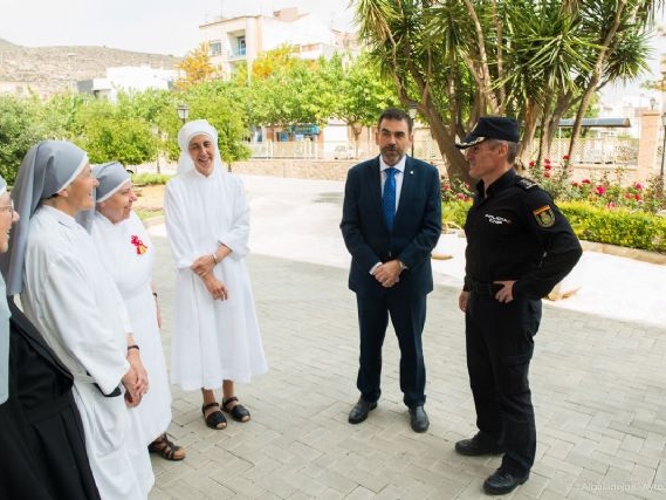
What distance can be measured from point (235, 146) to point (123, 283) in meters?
18.4

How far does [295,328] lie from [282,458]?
2.55 metres

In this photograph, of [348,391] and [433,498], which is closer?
[433,498]

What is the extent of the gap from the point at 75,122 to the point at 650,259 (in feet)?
117

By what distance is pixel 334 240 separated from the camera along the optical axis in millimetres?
11082

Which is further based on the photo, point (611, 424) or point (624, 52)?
point (624, 52)

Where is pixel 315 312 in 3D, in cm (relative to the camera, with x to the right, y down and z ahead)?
(-20, 71, 645)

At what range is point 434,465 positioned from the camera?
3.27 meters

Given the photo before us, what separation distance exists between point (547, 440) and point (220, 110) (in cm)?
1867

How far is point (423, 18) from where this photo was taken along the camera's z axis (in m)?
12.2

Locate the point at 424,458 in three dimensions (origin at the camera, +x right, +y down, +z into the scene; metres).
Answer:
(0.55, 1.25, 3.34)

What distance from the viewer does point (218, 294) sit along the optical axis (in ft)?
12.0

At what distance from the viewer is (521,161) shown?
450 inches

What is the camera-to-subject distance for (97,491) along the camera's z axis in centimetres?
205

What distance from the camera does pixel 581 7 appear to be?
36.5 feet

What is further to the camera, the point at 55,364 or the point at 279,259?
the point at 279,259

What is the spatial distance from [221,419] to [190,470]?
51 centimetres

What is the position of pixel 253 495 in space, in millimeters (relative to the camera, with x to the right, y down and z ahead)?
(-428, 1324, 3025)

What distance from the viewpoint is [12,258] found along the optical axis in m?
2.10

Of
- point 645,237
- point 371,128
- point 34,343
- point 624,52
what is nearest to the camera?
point 34,343

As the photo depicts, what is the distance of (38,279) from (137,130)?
1851 centimetres

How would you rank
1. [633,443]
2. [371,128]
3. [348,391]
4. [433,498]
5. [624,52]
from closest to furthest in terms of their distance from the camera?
[433,498] → [633,443] → [348,391] → [624,52] → [371,128]

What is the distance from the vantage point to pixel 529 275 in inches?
109
